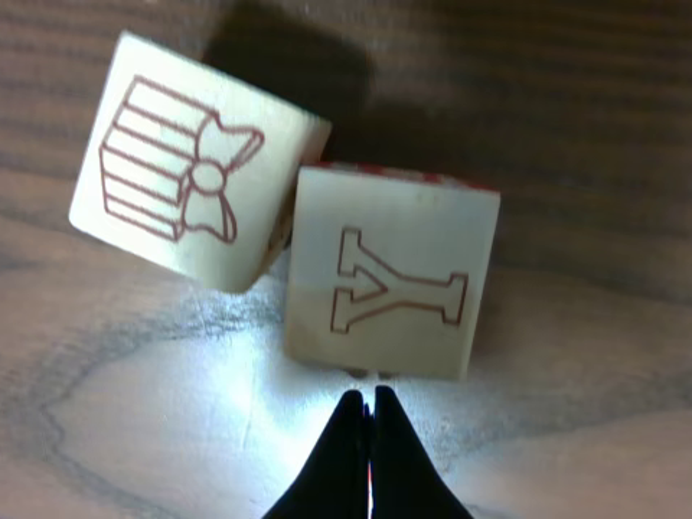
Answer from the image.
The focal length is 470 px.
I want to know how far the point at (248, 441) is from the camera.
A. 18 centimetres
B. 28 centimetres
C. 11 centimetres
C. 11 centimetres
Distance between the point at (358, 434) and the point at (537, 379) please
A. 7 centimetres
B. 5 centimetres
B. 5 centimetres
Which one is less deep in the scene, the point at (358, 434) or the point at (537, 379)?
A. the point at (358, 434)
B. the point at (537, 379)
A. the point at (358, 434)
